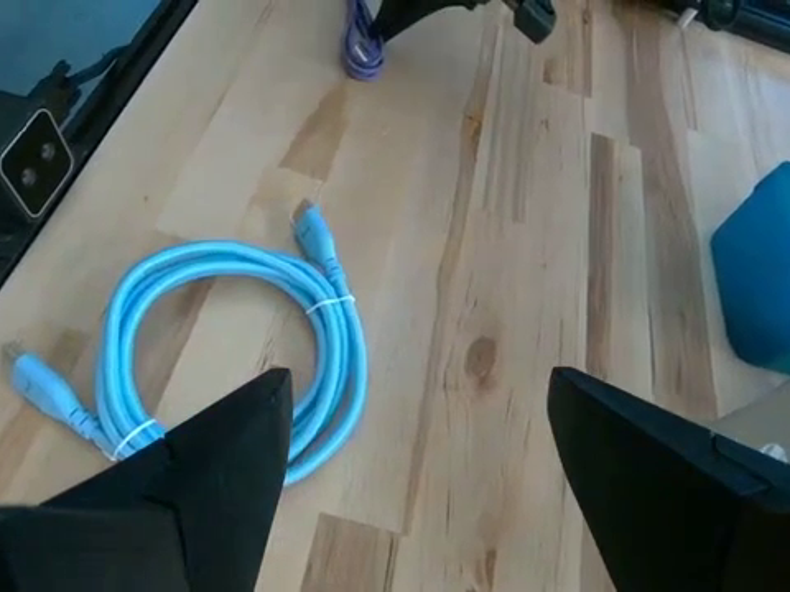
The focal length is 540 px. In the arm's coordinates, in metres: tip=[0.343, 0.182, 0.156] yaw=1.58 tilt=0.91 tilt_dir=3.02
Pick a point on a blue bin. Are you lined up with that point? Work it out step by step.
Blue bin: pixel (784, 336)
Where the gripper would land if lowered straight down: (343, 513)
Gap right in the picture ≈ 0.252 m
Gap up in the picture ≈ 0.100 m
Picture right, in the arm's axes = (cos(yaw), sin(yaw)) = (cos(1.58), sin(1.58)) = (-0.009, 1.000)
Picture up, in the arm's axes = (-sin(yaw), cos(yaw)) = (-1.000, -0.009)
Move = gap right × picture right + gap up × picture up = 0.252 × (-0.009, 1.000) + 0.100 × (-1.000, -0.009) = (-0.102, 0.251) m
Goal = tip + move = (0.343, 0.182) + (-0.102, 0.251) = (0.241, 0.433) m
Length of the move = √((-0.102)² + 0.251²) = 0.271 m
Lined up (within 0.02 m)? 0.271 ≥ 0.02, so no
